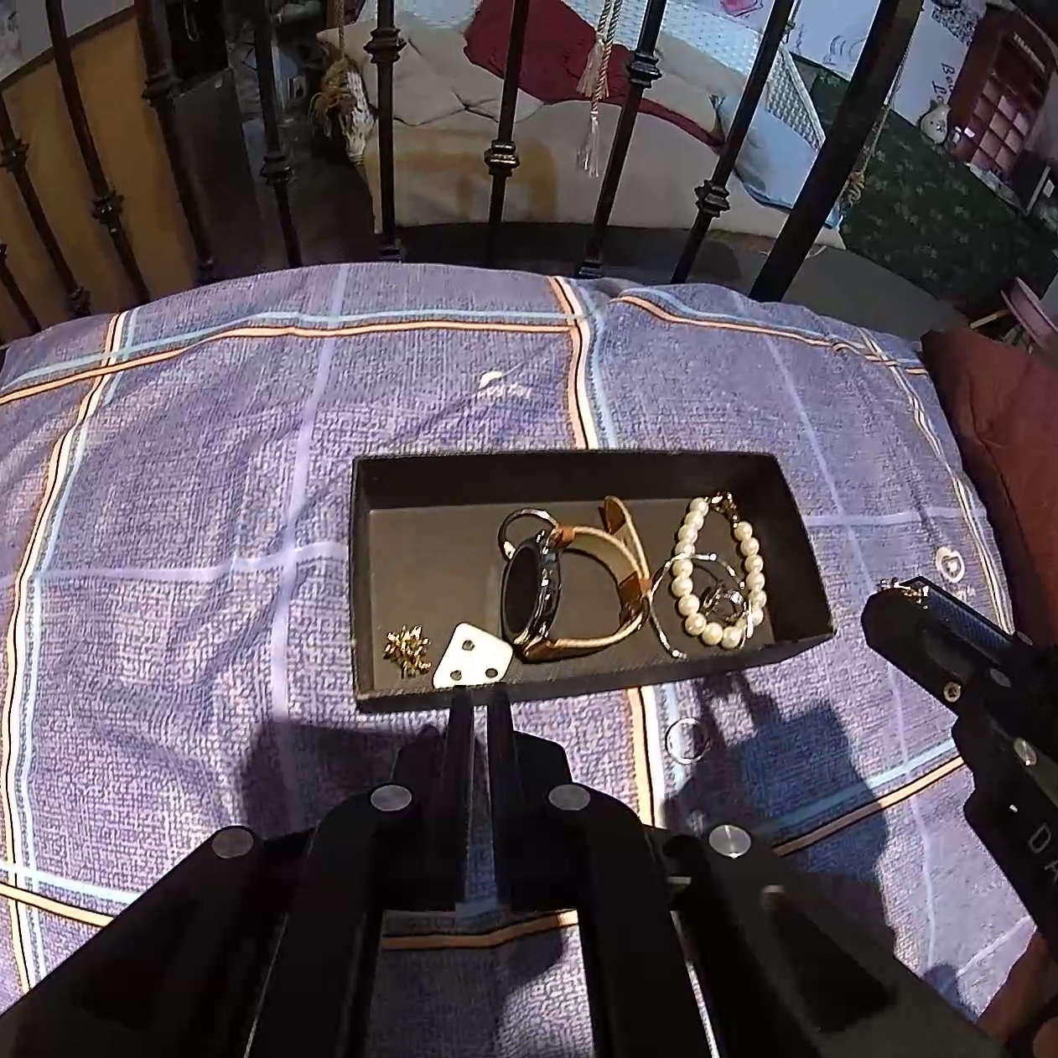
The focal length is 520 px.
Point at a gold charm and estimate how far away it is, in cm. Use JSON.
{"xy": [407, 650], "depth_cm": 20.2}
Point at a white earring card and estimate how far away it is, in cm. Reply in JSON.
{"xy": [474, 656], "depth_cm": 20.5}
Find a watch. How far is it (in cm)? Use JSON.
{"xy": [535, 593], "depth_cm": 18.9}
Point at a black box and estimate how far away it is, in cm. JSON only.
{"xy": [583, 469], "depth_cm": 22.0}
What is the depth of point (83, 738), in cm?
17.0
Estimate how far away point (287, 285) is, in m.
0.287
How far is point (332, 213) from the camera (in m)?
1.139
